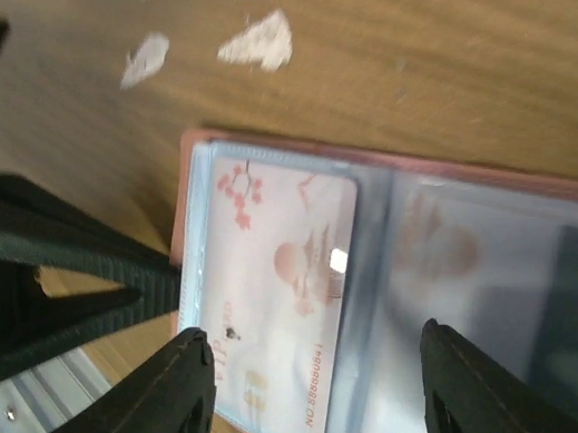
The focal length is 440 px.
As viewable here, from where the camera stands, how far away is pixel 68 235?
150 millimetres

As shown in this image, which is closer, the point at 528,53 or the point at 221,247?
the point at 528,53

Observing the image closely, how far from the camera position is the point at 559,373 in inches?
3.76

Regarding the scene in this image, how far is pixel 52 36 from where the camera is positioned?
0.24 metres

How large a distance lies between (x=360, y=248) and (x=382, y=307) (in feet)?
0.06

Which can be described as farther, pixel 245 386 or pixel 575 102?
pixel 245 386

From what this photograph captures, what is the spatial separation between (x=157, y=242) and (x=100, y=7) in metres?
0.12

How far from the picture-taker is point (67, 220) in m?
0.16

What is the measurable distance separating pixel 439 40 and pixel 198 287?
0.11 m

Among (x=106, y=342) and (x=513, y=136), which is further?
(x=106, y=342)

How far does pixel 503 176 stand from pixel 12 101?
11.35 inches

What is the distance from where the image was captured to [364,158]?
12.5 centimetres

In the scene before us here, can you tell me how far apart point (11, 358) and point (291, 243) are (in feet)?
0.34

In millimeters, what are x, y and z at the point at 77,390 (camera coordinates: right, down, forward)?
(-115, 94, 245)

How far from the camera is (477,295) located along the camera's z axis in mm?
107

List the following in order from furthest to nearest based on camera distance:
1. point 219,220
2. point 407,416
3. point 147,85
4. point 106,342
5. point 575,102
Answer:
point 106,342, point 147,85, point 219,220, point 407,416, point 575,102

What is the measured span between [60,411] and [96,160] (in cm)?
15.0

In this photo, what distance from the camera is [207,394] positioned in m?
0.10

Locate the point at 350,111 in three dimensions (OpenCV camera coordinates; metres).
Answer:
(0.018, -0.031, 0.127)

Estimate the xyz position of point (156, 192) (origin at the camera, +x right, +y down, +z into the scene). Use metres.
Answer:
(-0.056, -0.011, 0.188)

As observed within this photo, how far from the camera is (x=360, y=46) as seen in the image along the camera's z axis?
0.12 m

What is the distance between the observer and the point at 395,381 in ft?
0.40

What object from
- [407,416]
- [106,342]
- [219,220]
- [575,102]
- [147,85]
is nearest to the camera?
[575,102]
